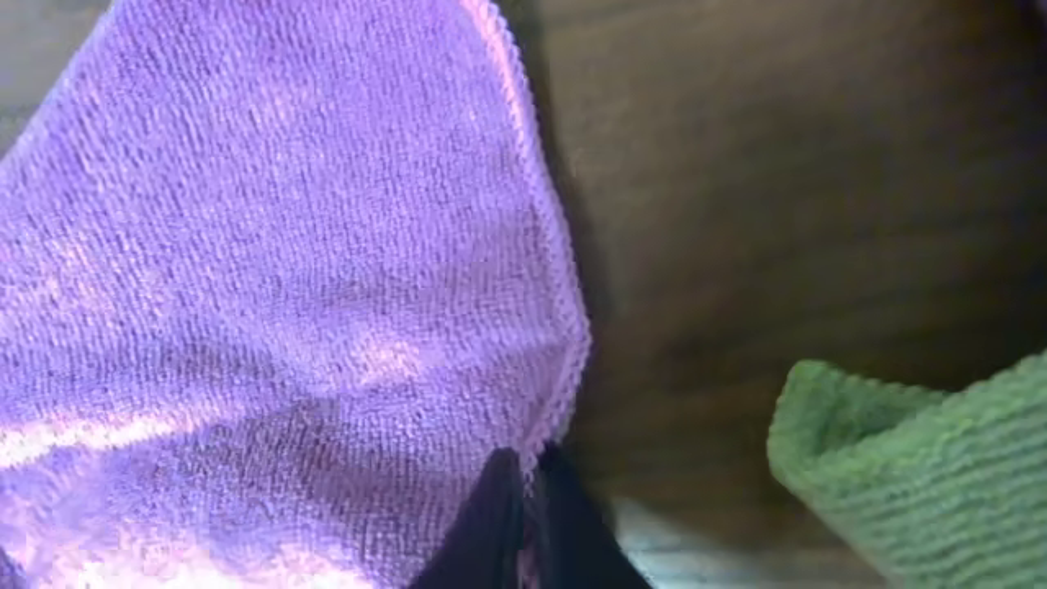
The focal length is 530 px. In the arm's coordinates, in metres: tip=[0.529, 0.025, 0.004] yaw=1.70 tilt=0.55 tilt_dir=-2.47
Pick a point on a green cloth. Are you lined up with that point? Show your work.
Green cloth: pixel (910, 460)
Spot straight below the gripper: (529, 475)
Error right in the image ≈ 0.057 m
Error up in the image ≈ 0.013 m
Image right, in the arm's axes = (cos(yaw), sin(yaw)) = (cos(1.70), sin(1.70)) = (-0.129, 0.992)
Image up, in the arm's axes = (-sin(yaw), cos(yaw)) = (-0.992, -0.129)
Move = error right * image right + error up * image up = 0.057 * (-0.129, 0.992) + 0.013 * (-0.992, -0.129) = (-0.020, 0.055) m
Target = tip + move = (0.529, 0.025) + (-0.020, 0.055) = (0.509, 0.080) m
Length of the move = sqrt((-0.020)^2 + 0.055^2) = 0.059 m
Lined up (within 0.02 m)? 0.059 >= 0.02, so no
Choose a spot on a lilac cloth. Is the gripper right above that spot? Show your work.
Lilac cloth: pixel (296, 329)
Spot straight below the gripper: (529, 475)
Error right in the image ≈ -0.054 m
Error up in the image ≈ 0.027 m
Image right, in the arm's axes = (cos(yaw), sin(yaw)) = (cos(1.70), sin(1.70)) = (-0.129, 0.992)
Image up, in the arm's axes = (-sin(yaw), cos(yaw)) = (-0.992, -0.129)
Move = error right * image right + error up * image up = -0.054 * (-0.129, 0.992) + 0.027 * (-0.992, -0.129) = (-0.020, -0.057) m
Target = tip + move = (0.529, 0.025) + (-0.020, -0.057) = (0.509, -0.032) m
Length of the move = sqrt((-0.020)^2 + (-0.057)^2) = 0.060 m
Lined up (within 0.02 m)? 0.060 >= 0.02, so no
